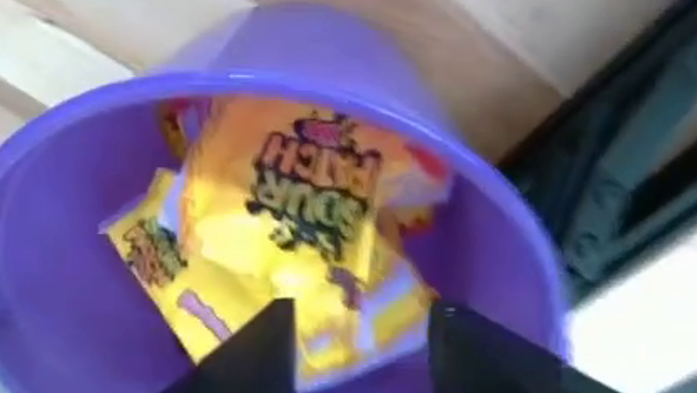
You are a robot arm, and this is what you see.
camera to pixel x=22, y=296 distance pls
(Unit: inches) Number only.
6.0
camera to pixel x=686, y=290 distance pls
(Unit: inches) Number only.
10.4
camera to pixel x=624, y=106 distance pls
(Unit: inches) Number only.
7.5
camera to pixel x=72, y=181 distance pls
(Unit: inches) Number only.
6.4
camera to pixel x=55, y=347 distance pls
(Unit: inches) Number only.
6.3
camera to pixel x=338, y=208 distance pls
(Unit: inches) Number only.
5.8
